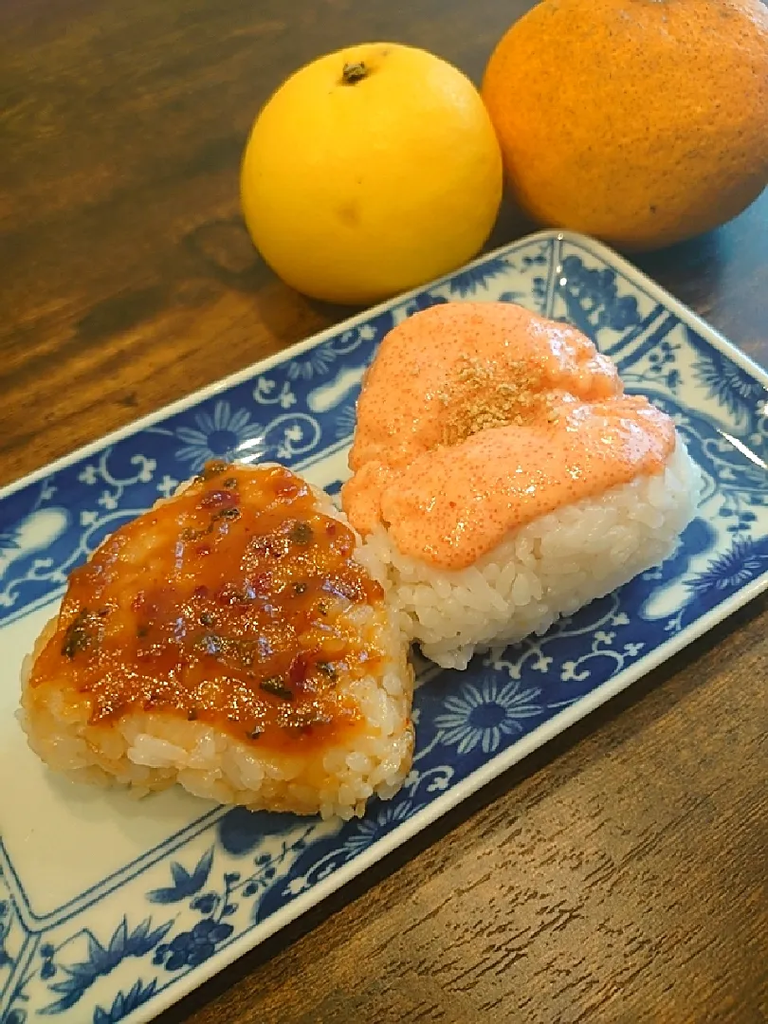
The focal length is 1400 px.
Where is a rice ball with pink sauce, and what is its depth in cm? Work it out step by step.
Pixel: (508, 477)
Endpoints: (404, 320), (588, 600)
Apparent size = √((588 − 404)² + (600 − 320)²) = 335 px
Actual size ≈ 7.2 cm
Distance = focal length × actual size / apparent size = 1400 × 7.2 / 335 = 30.1 cm
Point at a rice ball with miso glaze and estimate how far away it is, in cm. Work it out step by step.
Pixel: (228, 653)
Endpoints: (38, 641), (410, 668)
Apparent size = √((410 − 38)² + (668 − 641)²) = 373 px
Actual size ≈ 7.5 cm
Distance = focal length × actual size / apparent size = 1400 × 7.5 / 373 = 28.2 cm
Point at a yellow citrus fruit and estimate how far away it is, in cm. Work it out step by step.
Pixel: (370, 174)
Endpoints: (265, 258), (476, 90)
Apparent size = √((476 − 265)² + (258 − 90)²) = 270 px
Actual size ≈ 6.7 cm
Distance = focal length × actual size / apparent size = 1400 × 6.7 / 270 = 34.7 cm
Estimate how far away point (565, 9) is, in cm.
35.9
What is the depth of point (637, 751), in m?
0.29
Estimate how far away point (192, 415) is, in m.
0.35
